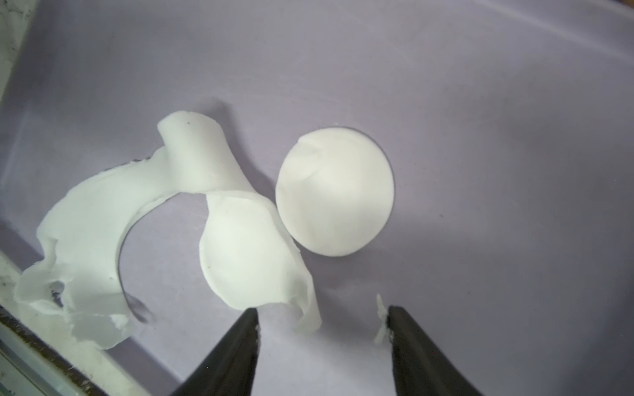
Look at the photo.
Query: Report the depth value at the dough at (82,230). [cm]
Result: 15.6 cm
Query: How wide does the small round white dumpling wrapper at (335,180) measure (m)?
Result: 0.064 m
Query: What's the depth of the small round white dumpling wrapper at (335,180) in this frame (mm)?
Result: 121 mm
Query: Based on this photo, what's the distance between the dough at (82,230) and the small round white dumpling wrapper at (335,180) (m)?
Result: 0.181 m
